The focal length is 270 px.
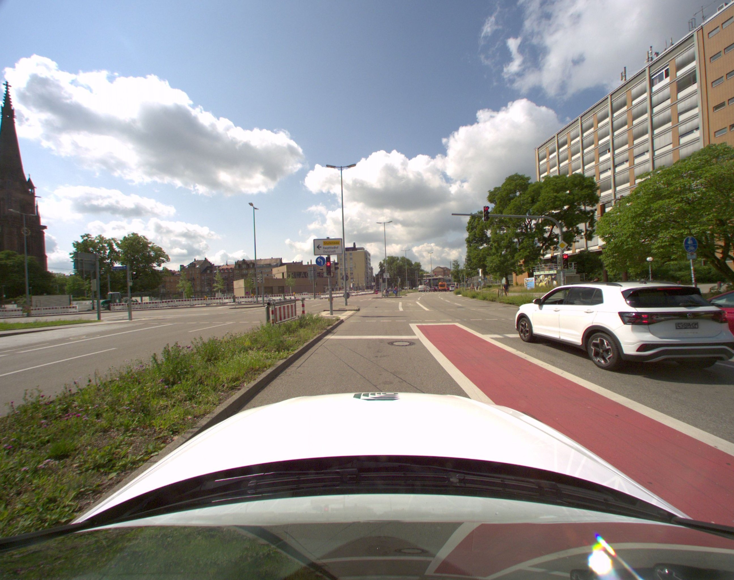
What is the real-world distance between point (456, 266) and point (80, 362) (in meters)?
54.4

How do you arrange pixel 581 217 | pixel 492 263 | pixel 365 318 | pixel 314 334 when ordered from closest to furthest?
pixel 314 334, pixel 365 318, pixel 492 263, pixel 581 217

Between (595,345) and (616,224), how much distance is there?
16.8m

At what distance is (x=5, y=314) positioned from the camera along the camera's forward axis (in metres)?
38.0

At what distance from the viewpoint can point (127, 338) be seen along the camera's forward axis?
960 cm

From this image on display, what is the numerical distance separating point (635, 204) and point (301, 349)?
17652mm

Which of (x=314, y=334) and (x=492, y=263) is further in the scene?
(x=492, y=263)

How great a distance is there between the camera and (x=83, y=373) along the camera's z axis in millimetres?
5216

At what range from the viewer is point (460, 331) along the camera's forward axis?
31.3 feet

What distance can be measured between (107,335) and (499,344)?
1407 centimetres

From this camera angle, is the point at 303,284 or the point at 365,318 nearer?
the point at 365,318

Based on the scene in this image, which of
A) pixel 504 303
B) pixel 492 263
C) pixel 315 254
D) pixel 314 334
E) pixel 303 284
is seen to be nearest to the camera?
pixel 314 334

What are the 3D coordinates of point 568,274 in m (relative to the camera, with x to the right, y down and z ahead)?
(24.65, -1.69, 34.41)

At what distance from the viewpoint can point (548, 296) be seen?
6.80 m

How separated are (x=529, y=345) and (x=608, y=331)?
7.47 ft

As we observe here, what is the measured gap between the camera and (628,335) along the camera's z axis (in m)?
4.51

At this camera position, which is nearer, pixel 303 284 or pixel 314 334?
pixel 314 334

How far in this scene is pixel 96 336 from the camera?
10.5 meters

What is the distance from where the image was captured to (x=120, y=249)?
76263 mm

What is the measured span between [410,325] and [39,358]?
10671 millimetres

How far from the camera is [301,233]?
1609 centimetres

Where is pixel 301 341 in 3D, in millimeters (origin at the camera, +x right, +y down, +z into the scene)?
(-1871, 1370, 7240)

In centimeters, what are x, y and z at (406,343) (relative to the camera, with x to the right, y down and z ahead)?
(95, 151, 758)
